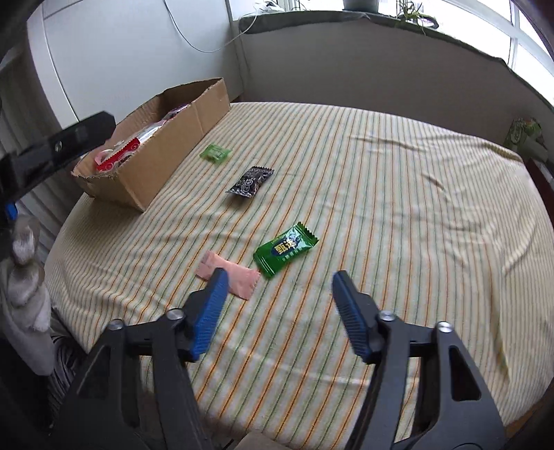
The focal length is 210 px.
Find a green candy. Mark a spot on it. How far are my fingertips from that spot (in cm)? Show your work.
Where the fingertips would meet: at (279, 277), depth ≈ 12.9 cm
Green candy: at (285, 250), depth ≈ 15.8 cm
Forward = object depth - fingertip depth = 15.8 - 12.9 = 2.9 cm
Right of the fingertips ≈ 0.4 cm
Down from the fingertips ≈ -1.3 cm
Straight-line distance = √(forward² + right² + down²) = √(2.9² + 0.4² + (-1.3)²) = 3.2 cm
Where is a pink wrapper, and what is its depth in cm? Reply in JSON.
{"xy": [238, 277], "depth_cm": 15.2}
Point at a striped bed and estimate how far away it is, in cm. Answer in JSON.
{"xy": [380, 208], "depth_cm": 17.9}
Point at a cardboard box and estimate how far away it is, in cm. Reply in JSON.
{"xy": [166, 149], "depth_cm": 22.2}
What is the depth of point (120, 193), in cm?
18.5
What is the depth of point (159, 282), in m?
0.156
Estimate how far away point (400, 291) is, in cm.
13.1
